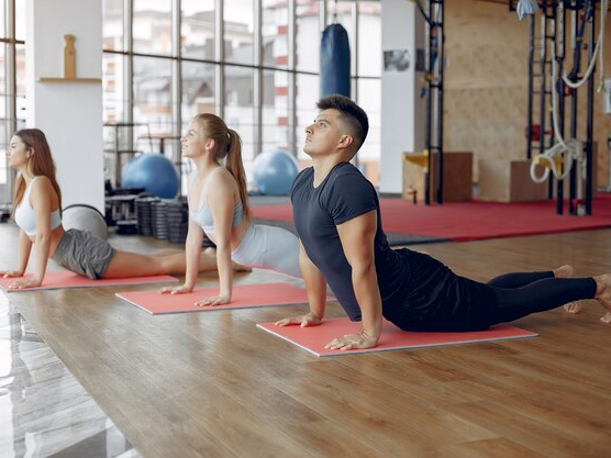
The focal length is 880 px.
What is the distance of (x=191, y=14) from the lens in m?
12.1

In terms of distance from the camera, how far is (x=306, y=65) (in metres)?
13.4

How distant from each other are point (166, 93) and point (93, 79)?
4933 mm

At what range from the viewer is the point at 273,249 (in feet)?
13.6

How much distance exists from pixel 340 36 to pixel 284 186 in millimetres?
4243

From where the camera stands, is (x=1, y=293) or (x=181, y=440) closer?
(x=181, y=440)

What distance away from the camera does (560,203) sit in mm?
8740

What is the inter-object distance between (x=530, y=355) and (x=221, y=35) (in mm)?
9691

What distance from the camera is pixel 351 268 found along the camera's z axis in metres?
3.03

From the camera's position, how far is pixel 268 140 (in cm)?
1306

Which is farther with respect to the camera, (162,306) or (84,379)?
(162,306)

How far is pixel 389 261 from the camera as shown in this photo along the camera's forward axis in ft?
9.78

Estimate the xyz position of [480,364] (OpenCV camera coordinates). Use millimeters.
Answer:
(549, 423, 2756)

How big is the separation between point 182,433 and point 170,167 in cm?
774

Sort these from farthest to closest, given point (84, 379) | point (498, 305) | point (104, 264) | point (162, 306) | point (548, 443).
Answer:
1. point (104, 264)
2. point (162, 306)
3. point (498, 305)
4. point (84, 379)
5. point (548, 443)

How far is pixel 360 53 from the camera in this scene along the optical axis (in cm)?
1459

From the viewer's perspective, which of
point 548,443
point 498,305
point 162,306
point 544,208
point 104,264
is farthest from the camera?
point 544,208

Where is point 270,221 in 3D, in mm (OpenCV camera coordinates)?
(-313, -70, 7938)

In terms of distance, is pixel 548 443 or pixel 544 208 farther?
pixel 544 208

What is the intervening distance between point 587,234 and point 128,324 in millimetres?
4670

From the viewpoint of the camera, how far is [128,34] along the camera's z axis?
430 inches

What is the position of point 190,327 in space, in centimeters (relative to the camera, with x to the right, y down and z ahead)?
(-44, 38, 338)

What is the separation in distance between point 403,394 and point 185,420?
24.2 inches
